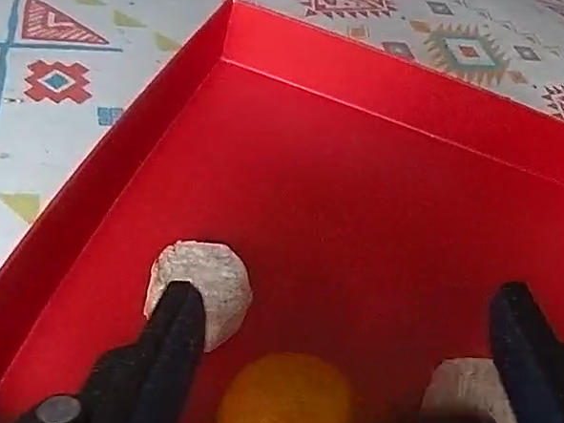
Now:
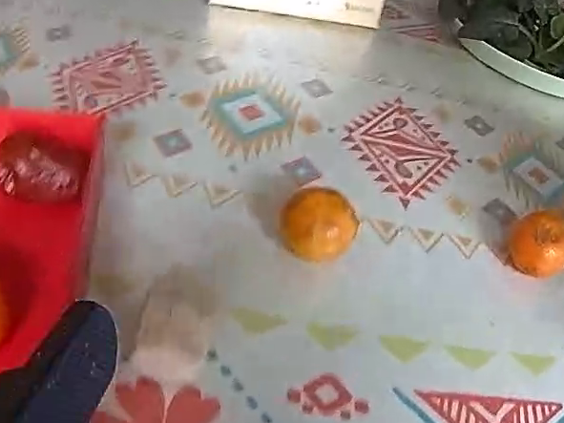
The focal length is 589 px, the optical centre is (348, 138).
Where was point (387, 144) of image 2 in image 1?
out of view
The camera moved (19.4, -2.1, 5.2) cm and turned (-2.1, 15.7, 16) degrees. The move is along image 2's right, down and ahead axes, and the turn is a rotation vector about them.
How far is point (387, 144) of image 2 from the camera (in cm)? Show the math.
Same point in image 1: out of view, so can't triangulate
Depth by eye ≈ 35.6 cm
